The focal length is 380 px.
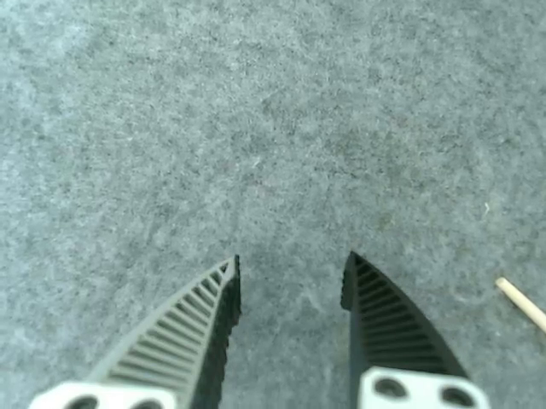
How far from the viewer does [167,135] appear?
0.479 feet

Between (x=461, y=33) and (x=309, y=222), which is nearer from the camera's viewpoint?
(x=309, y=222)

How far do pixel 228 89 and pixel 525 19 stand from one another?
0.152 m

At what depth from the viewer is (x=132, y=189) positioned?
0.141 metres

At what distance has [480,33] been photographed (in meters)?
0.181

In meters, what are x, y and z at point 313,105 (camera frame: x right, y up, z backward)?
(0.018, 0.041, -0.159)

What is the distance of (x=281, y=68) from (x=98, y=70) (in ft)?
0.230

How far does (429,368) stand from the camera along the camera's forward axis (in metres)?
0.077

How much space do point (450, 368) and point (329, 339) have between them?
76mm

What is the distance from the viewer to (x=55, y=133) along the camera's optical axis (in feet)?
0.455

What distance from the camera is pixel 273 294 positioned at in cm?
14.6

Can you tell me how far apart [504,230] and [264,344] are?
11.6cm

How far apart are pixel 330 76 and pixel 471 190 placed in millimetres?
79

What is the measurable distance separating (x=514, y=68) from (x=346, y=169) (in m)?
0.100

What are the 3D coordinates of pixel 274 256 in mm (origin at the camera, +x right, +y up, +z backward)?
(1, -20, -148)

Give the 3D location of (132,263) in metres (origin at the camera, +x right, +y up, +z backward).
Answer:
(-0.049, -0.021, -0.138)

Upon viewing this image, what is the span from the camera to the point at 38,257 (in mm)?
132

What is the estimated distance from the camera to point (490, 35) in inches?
7.16

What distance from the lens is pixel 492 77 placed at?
0.179 meters
